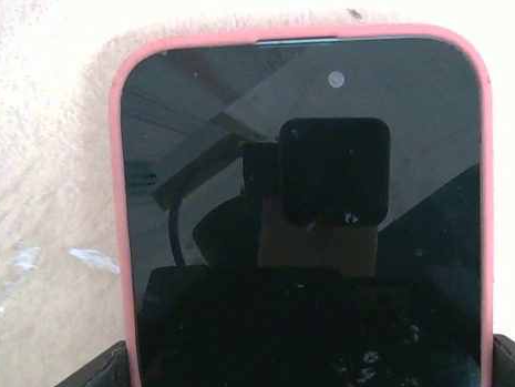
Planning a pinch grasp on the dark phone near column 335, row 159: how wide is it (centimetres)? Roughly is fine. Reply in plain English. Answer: The breadth of the dark phone near column 335, row 159 is about 2 centimetres.
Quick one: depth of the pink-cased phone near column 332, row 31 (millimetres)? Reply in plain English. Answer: Along the camera's viewing axis, the pink-cased phone near column 332, row 31 is 82 millimetres out.
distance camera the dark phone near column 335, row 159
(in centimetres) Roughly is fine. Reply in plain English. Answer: From the viewpoint of this photo, the dark phone near column 335, row 159 is 8 centimetres away.
